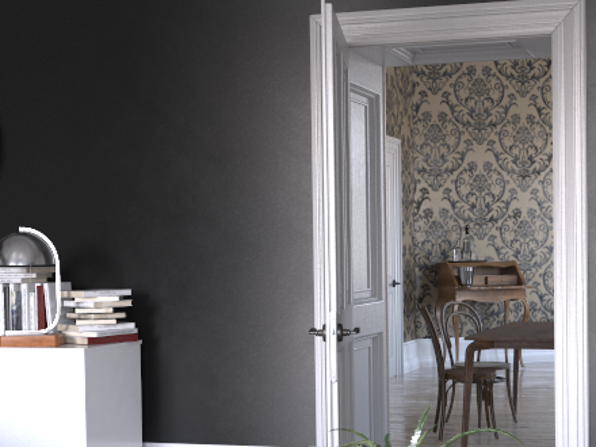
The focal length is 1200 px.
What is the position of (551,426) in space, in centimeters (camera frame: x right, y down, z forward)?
(190, 152, 883)

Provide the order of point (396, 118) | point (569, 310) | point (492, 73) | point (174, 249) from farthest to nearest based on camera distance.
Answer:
1. point (492, 73)
2. point (396, 118)
3. point (174, 249)
4. point (569, 310)

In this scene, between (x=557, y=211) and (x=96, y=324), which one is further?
(x=96, y=324)

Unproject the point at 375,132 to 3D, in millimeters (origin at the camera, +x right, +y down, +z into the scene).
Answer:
(434, -505, 6682)

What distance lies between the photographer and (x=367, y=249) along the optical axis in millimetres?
6581

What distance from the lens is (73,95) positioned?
263 inches

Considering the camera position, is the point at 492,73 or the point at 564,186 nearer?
the point at 564,186

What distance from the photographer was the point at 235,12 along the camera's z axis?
633cm

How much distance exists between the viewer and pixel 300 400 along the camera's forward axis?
6.17 meters

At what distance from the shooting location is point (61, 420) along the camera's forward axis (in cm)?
591

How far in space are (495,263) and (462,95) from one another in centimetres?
200

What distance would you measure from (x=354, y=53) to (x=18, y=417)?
249 centimetres

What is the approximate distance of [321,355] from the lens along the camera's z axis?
6103mm

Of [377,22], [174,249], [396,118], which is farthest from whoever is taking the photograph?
[396,118]

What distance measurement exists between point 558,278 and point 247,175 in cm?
170

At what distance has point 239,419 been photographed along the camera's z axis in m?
6.29

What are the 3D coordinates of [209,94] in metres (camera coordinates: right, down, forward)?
(-0.46, -0.67, 6.38)

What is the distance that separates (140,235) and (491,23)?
216 cm

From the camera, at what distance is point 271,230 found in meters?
6.24

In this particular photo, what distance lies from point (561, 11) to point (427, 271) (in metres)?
8.08

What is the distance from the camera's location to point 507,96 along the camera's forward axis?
548 inches

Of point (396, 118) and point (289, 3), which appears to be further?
point (396, 118)

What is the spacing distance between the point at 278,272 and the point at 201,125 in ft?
2.89
